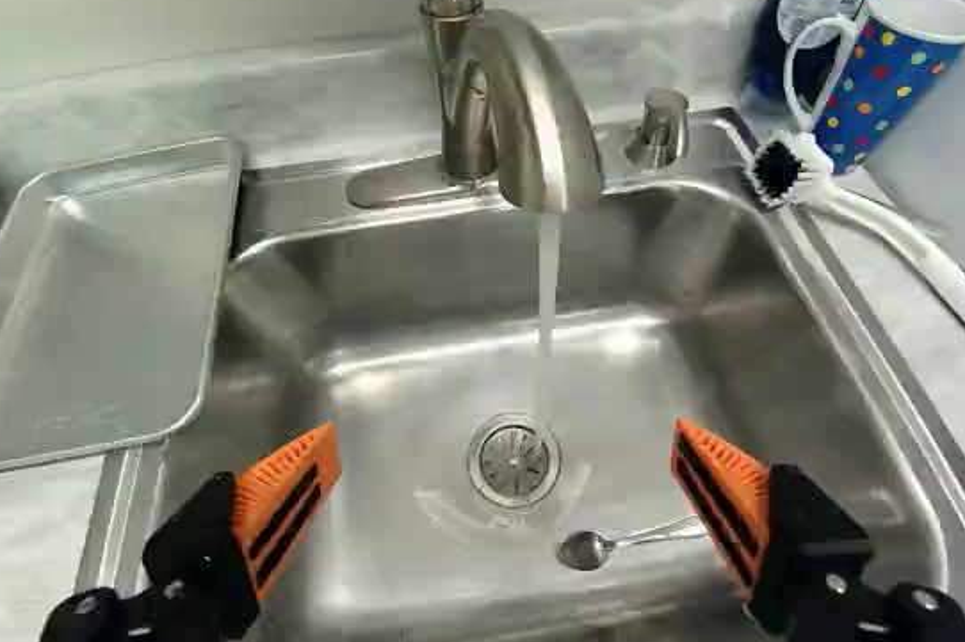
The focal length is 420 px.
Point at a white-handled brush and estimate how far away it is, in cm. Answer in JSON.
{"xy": [912, 248], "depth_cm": 36.4}
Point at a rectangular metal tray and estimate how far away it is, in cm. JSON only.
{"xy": [93, 315], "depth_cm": 36.8}
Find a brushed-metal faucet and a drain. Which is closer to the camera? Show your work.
Brushed-metal faucet: at (529, 102), depth ≈ 19.2 cm
Drain: at (515, 461), depth ≈ 51.9 cm
Comparison: 19.2 < 51.9
Closer: brushed-metal faucet
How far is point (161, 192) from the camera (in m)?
0.44
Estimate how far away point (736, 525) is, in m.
0.13
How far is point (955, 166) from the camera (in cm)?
35.4
